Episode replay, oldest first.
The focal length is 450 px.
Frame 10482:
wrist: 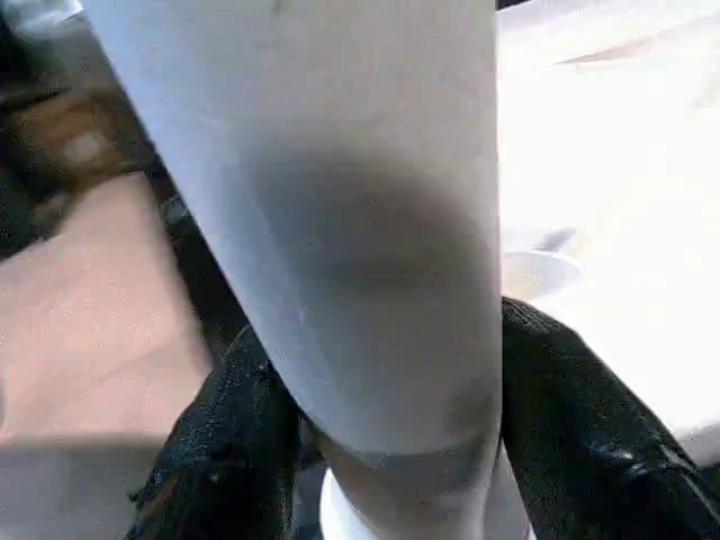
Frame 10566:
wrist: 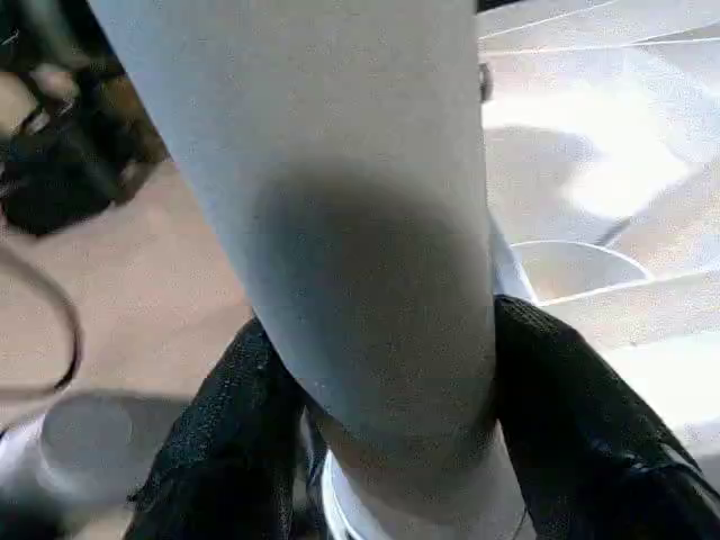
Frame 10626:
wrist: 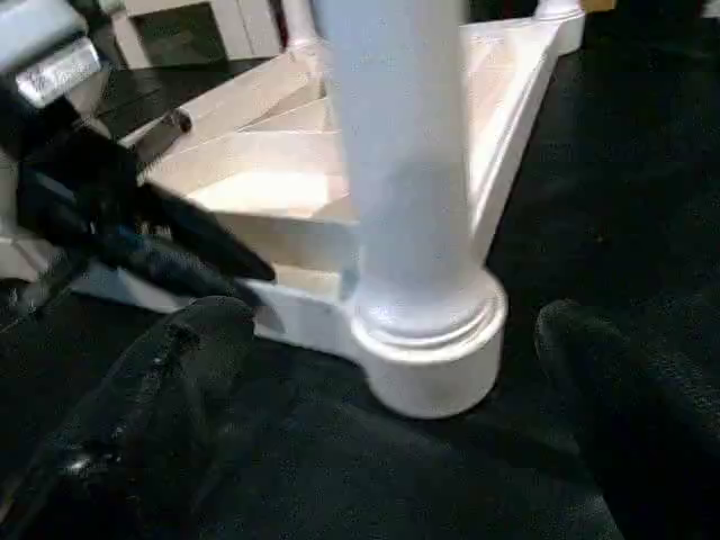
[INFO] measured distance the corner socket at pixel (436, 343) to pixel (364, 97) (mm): 79
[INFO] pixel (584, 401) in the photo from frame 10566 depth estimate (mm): 68
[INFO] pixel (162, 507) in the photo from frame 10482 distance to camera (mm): 62
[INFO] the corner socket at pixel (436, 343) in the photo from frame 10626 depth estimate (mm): 145
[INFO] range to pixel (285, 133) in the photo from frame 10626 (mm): 346
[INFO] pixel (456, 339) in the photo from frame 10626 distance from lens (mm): 144
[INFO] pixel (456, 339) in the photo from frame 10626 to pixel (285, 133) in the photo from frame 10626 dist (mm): 257
